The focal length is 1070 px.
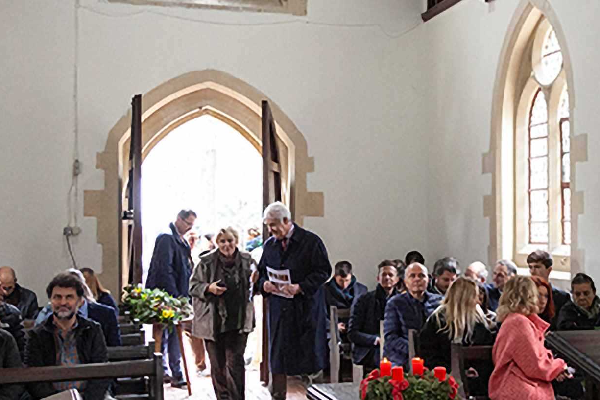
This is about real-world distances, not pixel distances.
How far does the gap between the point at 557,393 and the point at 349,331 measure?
6.43 ft

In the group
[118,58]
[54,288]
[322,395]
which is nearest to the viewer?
[322,395]

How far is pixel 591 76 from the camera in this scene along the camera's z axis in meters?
6.95

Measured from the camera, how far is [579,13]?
7.10 meters

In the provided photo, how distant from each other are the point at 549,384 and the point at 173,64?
585cm

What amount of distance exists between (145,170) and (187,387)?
324 inches

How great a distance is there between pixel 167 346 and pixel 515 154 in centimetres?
334

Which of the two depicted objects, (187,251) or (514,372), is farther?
(187,251)

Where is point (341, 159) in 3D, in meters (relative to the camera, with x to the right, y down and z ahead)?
(0.40, -0.38, 10.04)

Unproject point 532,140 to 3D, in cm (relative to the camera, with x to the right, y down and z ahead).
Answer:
(188, -48, 853)

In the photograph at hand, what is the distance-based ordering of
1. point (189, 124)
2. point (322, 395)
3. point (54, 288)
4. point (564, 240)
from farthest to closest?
point (189, 124) > point (564, 240) > point (54, 288) > point (322, 395)

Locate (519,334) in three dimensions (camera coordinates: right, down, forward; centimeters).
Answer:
(96, 59, 459)

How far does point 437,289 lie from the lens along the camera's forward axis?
7554mm

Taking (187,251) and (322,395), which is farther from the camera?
(187,251)

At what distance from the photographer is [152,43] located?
9.65 metres

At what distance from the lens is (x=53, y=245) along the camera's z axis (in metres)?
9.39

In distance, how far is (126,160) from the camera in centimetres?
1083

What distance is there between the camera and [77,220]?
373 inches

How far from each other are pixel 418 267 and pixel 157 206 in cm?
1076

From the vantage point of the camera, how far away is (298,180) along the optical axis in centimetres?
994

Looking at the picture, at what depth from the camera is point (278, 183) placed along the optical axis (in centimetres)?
880

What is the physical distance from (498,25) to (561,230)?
68.1 inches

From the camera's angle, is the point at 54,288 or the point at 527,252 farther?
the point at 527,252
